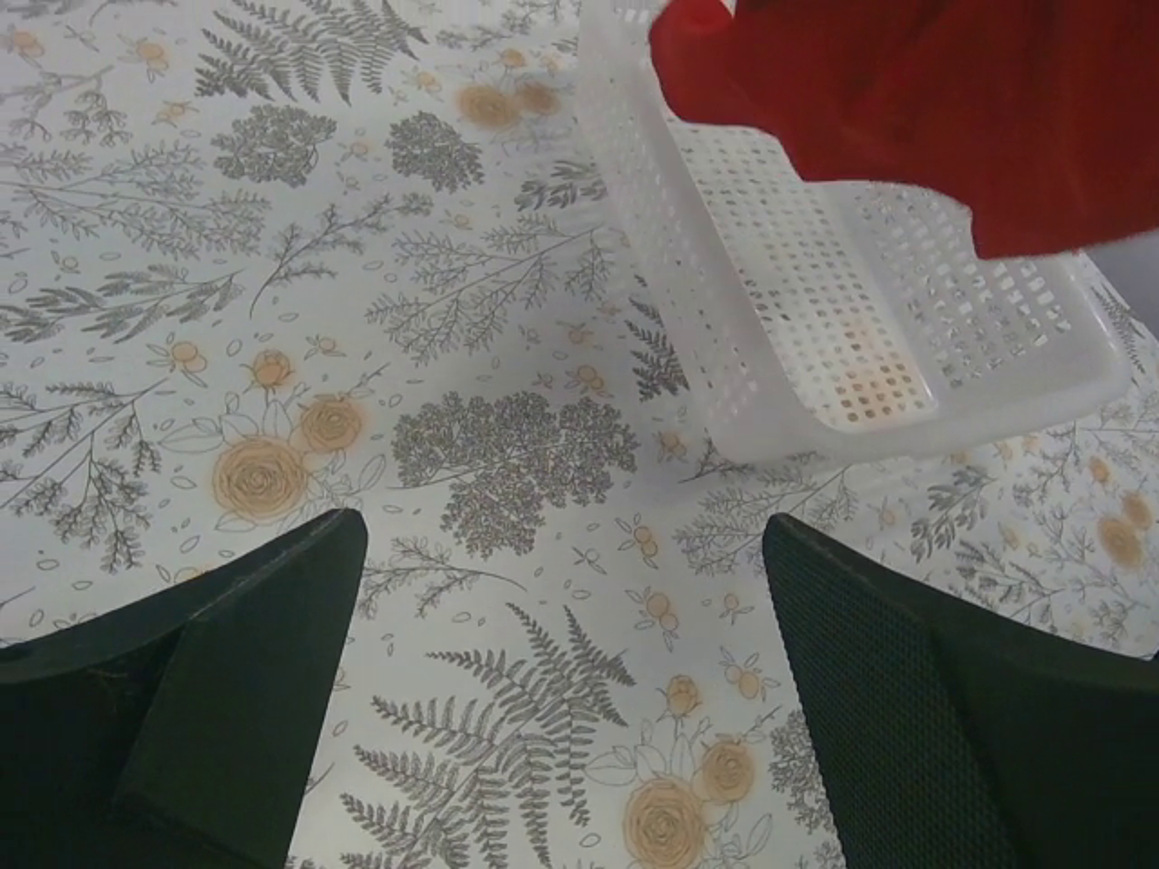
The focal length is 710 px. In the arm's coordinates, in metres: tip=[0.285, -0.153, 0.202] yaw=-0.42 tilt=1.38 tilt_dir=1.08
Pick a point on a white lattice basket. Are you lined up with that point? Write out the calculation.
White lattice basket: at (839, 324)
Going straight down, the gripper lands at: (410, 671)
Error right in the picture: about 0.266 m
Error up in the picture: about 0.249 m
Picture right, in the arm's axes = (cos(yaw), sin(yaw)) = (cos(-0.42), sin(-0.42)) = (0.913, -0.408)
Picture up, in the arm's axes = (-sin(yaw), cos(yaw)) = (0.408, 0.913)
Move = error right * picture right + error up * picture up = 0.266 * (0.913, -0.408) + 0.249 * (0.408, 0.913) = (0.344, 0.119) m
Target = tip + move = (0.285, -0.153) + (0.344, 0.119) = (0.629, -0.034) m
Length of the move = sqrt(0.344^2 + 0.119^2) = 0.364 m
Lined up (within 0.02 m)? 0.364 >= 0.02, so no
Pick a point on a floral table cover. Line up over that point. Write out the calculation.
Floral table cover: at (319, 272)
Going straight down, the gripper lands at: (410, 671)
Error right in the picture: about -0.070 m
Error up in the picture: about 0.196 m
Picture right, in the arm's axes = (cos(yaw), sin(yaw)) = (cos(-0.42), sin(-0.42)) = (0.913, -0.408)
Picture up, in the arm's axes = (-sin(yaw), cos(yaw)) = (0.408, 0.913)
Move = error right * picture right + error up * picture up = -0.070 * (0.913, -0.408) + 0.196 * (0.408, 0.913) = (0.016, 0.208) m
Target = tip + move = (0.285, -0.153) + (0.016, 0.208) = (0.301, 0.055) m
Length of the move = sqrt(0.016^2 + 0.208^2) = 0.209 m
Lined up before the move (within 0.02 m)? 0.209 >= 0.02, so no
